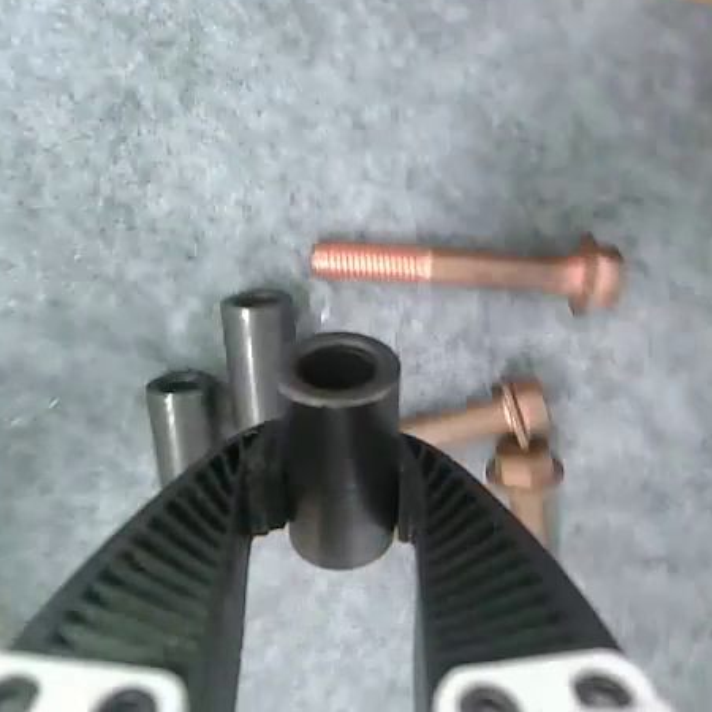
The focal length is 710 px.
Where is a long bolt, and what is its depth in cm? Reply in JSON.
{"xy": [584, 276], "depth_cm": 17.0}
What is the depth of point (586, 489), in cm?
20.5
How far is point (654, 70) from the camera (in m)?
0.167
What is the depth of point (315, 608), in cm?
22.0
